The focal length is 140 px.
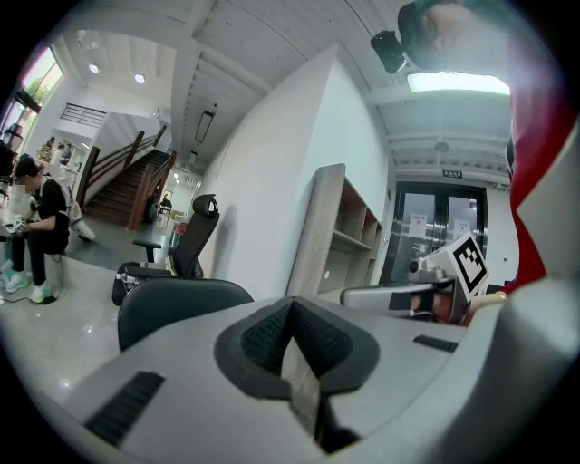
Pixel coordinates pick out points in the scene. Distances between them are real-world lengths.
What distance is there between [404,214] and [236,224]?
9.231 ft

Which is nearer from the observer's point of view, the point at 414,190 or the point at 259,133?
the point at 259,133

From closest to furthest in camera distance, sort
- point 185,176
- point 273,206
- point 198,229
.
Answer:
point 273,206 < point 198,229 < point 185,176

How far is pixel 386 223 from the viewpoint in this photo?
1.97 metres

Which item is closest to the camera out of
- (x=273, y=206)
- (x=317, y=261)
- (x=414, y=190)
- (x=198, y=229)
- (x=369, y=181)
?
(x=317, y=261)

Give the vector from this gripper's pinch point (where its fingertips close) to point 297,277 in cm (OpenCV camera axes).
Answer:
(1.8, 12.6, 39.5)

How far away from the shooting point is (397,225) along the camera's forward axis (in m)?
2.18

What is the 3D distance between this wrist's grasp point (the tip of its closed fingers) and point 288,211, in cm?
42.3

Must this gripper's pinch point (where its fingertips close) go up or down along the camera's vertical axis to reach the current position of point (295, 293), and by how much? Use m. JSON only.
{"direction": "down", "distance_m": 0.184}

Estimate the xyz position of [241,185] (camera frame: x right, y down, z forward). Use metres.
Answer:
(-0.365, -0.338, 0.949)

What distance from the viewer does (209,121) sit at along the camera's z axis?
1730 mm

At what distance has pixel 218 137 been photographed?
8.198ft

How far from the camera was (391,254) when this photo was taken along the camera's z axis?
2170 millimetres

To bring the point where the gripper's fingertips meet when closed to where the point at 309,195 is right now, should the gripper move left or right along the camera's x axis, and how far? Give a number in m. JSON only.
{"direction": "right", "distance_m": 0.068}

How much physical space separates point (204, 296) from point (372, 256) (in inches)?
45.71

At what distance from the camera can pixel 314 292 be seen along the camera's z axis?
0.44 meters

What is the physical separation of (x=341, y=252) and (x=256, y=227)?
0.53 metres

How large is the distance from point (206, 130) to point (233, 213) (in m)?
2.33

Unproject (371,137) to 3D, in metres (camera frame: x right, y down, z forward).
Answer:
(0.737, -0.863, 1.001)

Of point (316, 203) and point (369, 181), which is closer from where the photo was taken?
point (316, 203)

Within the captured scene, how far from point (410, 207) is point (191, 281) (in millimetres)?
3138

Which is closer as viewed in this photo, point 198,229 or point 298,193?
point 298,193

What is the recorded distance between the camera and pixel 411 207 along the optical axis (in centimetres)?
205.7

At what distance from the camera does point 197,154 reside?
323.5cm

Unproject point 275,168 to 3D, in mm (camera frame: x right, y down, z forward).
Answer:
(-80, -321, 655)

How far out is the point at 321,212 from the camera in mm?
497

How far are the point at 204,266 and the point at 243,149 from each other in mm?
1265
